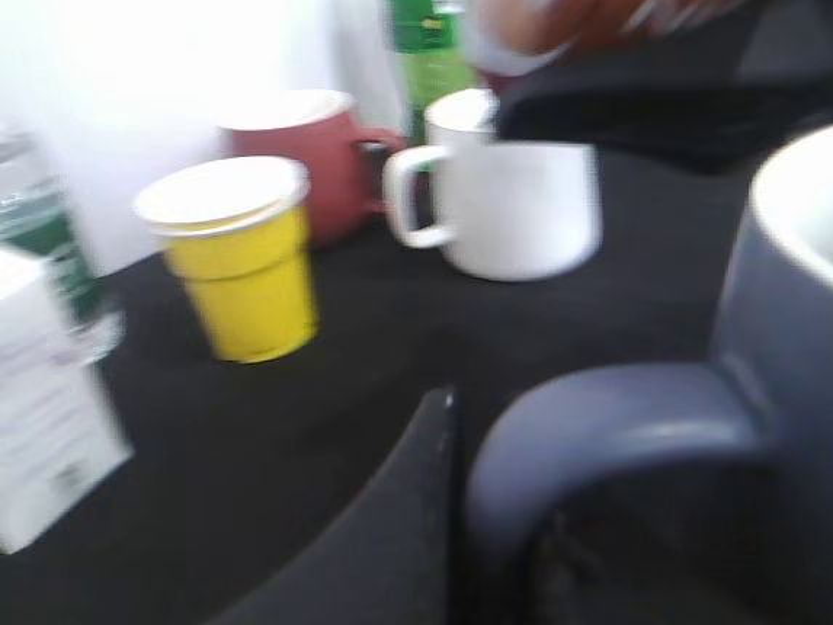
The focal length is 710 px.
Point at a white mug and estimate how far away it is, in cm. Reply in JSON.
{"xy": [509, 205], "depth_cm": 35.6}
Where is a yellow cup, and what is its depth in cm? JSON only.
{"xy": [249, 262], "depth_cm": 32.0}
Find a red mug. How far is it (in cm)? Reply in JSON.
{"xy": [313, 162], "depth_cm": 42.1}
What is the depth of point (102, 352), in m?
0.365
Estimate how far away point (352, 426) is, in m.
0.294
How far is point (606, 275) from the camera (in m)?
0.370
